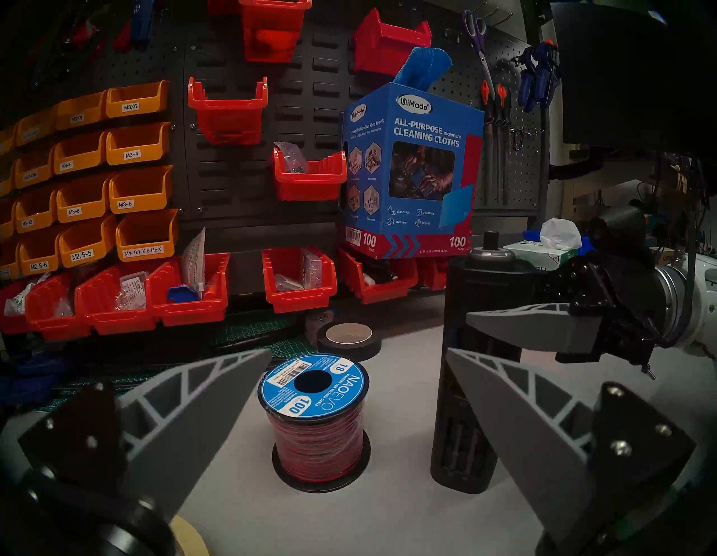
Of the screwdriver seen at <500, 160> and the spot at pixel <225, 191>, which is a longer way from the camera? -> the screwdriver seen at <500, 160>
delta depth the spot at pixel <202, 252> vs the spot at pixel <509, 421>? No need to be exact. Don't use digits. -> twelve inches
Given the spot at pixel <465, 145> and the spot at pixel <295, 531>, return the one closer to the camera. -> the spot at pixel <295, 531>
